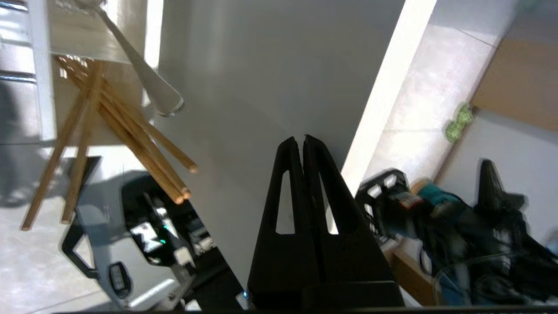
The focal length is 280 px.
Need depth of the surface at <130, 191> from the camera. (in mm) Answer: 644 mm
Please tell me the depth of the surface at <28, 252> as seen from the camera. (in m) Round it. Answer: 0.83 m
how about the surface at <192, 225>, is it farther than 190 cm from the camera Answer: Nope
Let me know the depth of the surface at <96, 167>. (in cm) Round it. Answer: 58 cm
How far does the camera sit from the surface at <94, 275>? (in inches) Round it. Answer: 29 in
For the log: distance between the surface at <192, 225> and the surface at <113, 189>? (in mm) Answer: 262 mm
